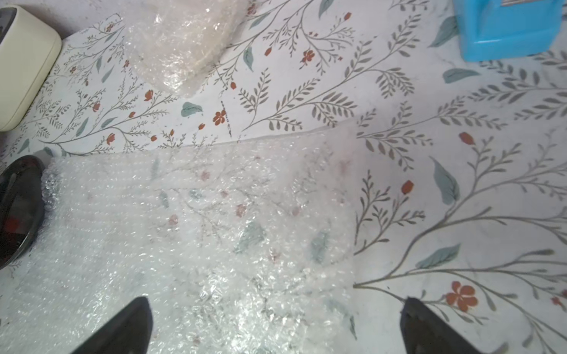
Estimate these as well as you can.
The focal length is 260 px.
the surface at [48, 312] depth (from camera) (inches) ... 11.5
less depth (the surface at [10, 149] vs the surface at [321, 191]) ... surface at [321, 191]
straight-line distance the surface at [554, 282] to the surface at [321, 191] (inches) ... 5.6
the surface at [10, 149] to the surface at [196, 5] dist (inches) ... 17.3
the surface at [527, 46] vs the surface at [196, 5] nearer ... surface at [527, 46]
lens-to-surface at [554, 282] distance (inches) ... 5.8
